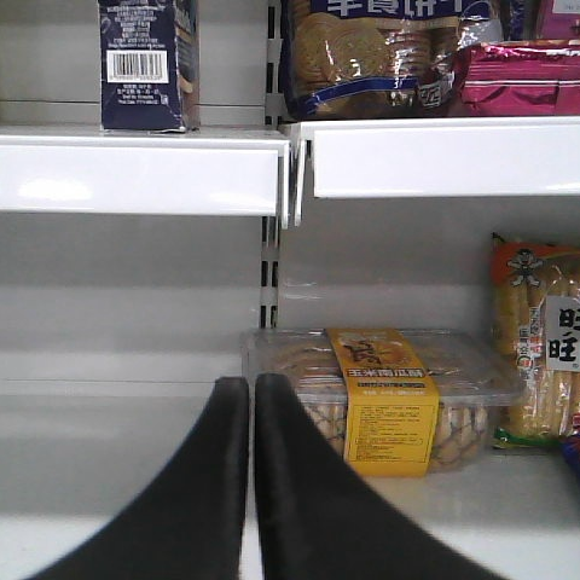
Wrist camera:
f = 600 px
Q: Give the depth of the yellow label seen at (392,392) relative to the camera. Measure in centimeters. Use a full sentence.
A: The range from the camera to the yellow label seen at (392,392) is 47.9 cm.
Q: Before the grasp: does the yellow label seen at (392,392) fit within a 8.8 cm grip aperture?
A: Yes
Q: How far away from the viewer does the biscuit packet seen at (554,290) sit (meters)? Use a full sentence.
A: In camera coordinates, the biscuit packet seen at (554,290) has a depth of 0.565 m.
